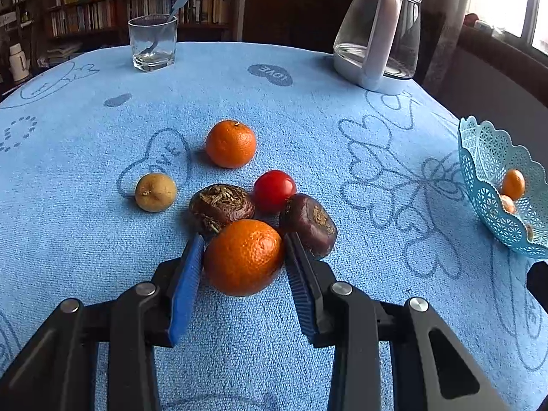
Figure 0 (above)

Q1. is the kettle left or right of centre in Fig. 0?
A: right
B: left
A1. A: right

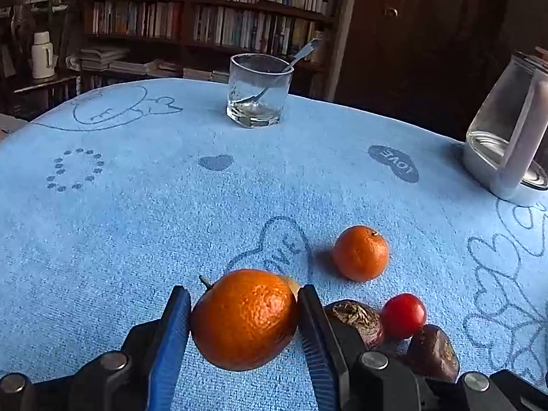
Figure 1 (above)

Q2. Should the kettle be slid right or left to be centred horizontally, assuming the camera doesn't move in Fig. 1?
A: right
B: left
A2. A: right

